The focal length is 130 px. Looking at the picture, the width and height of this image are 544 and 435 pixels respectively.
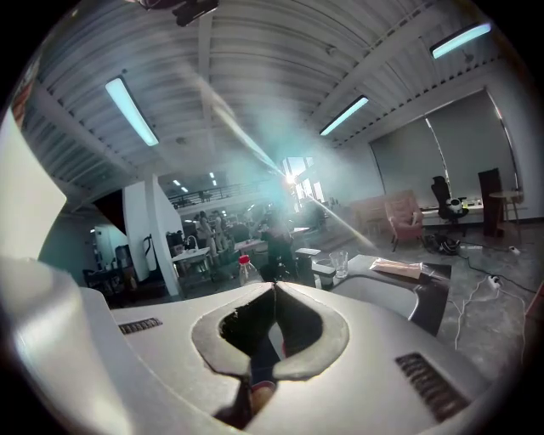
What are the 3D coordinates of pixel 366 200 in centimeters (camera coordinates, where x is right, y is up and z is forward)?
(295.2, 59.0, 358.7)

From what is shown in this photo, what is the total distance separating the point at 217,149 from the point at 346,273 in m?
3.338

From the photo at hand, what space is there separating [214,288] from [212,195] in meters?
2.746

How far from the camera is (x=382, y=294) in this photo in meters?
0.355

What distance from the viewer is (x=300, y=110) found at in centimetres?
217.8

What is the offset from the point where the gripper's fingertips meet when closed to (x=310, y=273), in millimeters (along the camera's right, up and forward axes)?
(150, -165, 373)

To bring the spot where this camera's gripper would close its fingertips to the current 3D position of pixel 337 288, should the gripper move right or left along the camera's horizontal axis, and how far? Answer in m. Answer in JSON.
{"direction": "right", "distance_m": 0.277}

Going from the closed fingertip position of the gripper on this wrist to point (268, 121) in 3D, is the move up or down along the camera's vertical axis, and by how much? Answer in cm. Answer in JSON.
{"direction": "up", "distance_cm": 209.2}

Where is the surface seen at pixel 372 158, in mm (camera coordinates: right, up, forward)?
(3064, 1879, 3227)

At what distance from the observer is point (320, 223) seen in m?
4.441

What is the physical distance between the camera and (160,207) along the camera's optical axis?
246.8 cm

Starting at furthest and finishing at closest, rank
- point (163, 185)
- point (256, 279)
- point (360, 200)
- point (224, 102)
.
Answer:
1. point (360, 200)
2. point (163, 185)
3. point (224, 102)
4. point (256, 279)

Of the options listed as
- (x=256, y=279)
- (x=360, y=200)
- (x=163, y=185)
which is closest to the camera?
(x=256, y=279)

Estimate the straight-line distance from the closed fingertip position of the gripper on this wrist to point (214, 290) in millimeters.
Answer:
2790

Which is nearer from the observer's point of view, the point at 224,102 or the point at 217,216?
the point at 224,102

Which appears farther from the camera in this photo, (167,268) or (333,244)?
(333,244)

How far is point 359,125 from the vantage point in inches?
113.43

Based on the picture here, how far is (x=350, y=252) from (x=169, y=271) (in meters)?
4.166

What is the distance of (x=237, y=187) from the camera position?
13.305 feet

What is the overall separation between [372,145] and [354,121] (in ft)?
3.678

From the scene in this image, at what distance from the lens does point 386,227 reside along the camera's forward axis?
3.045m

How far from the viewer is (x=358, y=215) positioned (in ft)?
12.812

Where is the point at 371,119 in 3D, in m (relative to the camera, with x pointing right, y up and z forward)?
(2.741, 2.825, 2.589)

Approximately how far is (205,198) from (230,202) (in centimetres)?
83.8

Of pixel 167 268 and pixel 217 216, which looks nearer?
pixel 167 268

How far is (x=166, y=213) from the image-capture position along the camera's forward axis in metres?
2.817

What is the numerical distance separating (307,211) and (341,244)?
1.625 m
